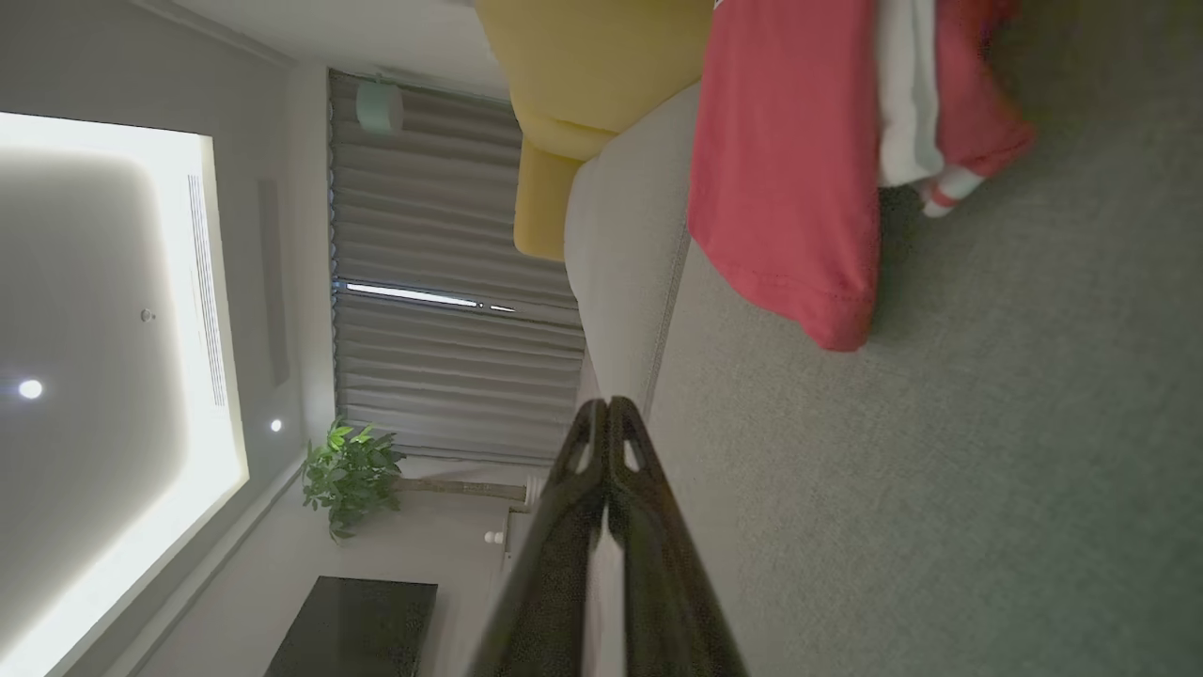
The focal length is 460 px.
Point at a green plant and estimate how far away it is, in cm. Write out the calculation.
Location: (348, 475)
Opposite edges: (304, 501), (392, 448)
Apparent size = √((392 - 304)² + (501 - 448)²) = 103 px
Physical size ≈ 70.4 cm
Distance = focal length × physical size / apparent size = 460 × 70.4 / 103 = 314.4 cm
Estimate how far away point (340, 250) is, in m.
3.48
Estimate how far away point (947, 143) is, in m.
0.11
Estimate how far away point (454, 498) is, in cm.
371.8
